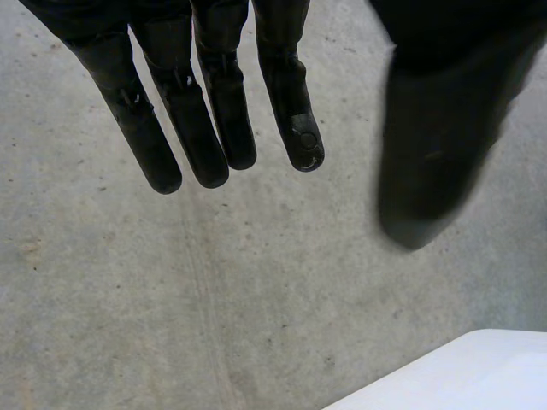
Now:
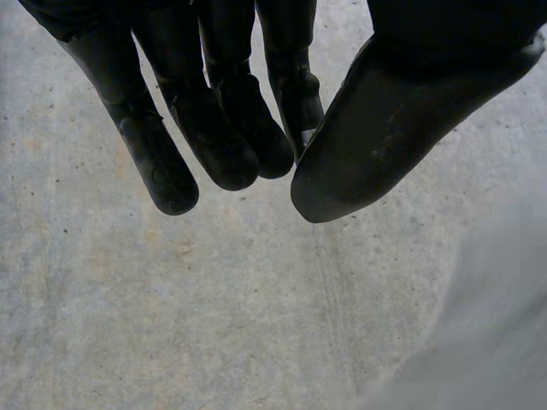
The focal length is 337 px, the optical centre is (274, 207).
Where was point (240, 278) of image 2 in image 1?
[100, 275]
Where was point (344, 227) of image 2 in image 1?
[215, 216]
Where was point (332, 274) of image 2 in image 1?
[203, 263]
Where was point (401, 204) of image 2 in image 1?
[272, 192]
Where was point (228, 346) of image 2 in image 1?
[86, 349]
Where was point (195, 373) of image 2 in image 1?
[43, 386]
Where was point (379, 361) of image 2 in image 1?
[251, 344]
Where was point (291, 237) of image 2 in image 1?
[158, 228]
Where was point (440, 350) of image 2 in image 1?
[308, 326]
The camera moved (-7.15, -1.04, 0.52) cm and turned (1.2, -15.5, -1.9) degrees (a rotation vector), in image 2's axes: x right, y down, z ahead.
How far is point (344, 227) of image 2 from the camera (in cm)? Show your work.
Match in image 1: (215, 216)
Lens distortion: small
With the camera's turn undone = (215, 216) rotated by (-1.2, 15.5, 1.9) degrees = (306, 223)
Disparity in x = 306 − 344 = -38 px
Pixels from centre = 306 − 274 = 32 px
Depth = (focal length × move right − pixels from centre × move ahead) / disparity = (337 × (-7.15) − 32 × 0.52) / (-38) = (-2409.55 − 16.64) / (-38) = -2426.19 / (-38) = 63.8 cm
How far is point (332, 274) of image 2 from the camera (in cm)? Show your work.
Match in image 1: (203, 263)
Lens distortion: small
With the camera's turn undone = (203, 263) rotated by (-1.2, 15.5, 1.9) degrees = (293, 268)
Disparity in x = 293 − 332 = -39 px
Pixels from centre = 293 − 274 = 19 px
Depth = (focal length × move right − pixels from centre × move ahead) / disparity = (337 × (-7.15) − 19 × 0.52) / (-39) = (-2409.55 − 9.88) / (-39) = -2419.43 / (-39) = 62.0 cm
